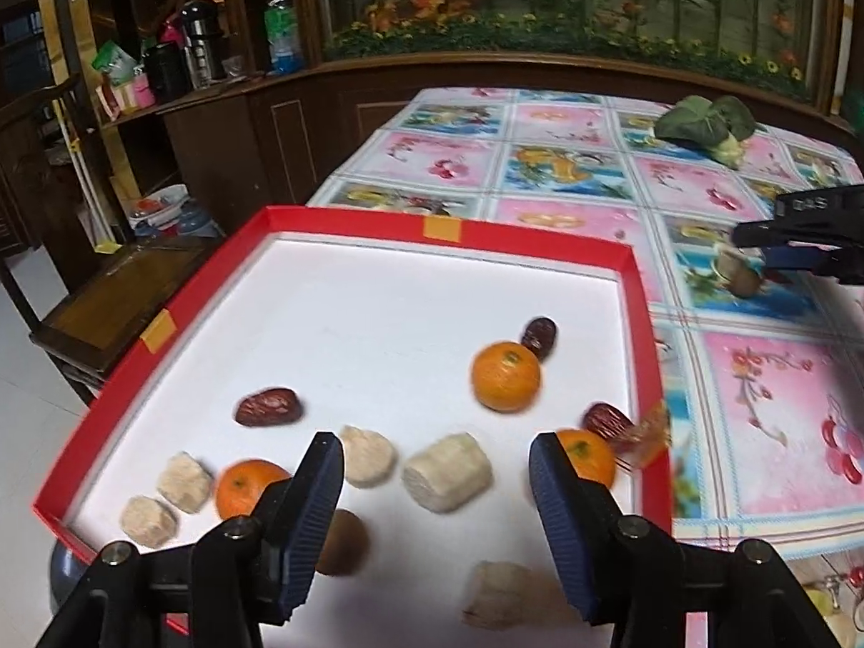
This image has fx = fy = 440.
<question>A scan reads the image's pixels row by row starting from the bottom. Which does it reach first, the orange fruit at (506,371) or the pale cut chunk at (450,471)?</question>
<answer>the pale cut chunk</answer>
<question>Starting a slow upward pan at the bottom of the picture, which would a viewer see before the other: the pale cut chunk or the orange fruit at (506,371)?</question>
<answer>the pale cut chunk</answer>
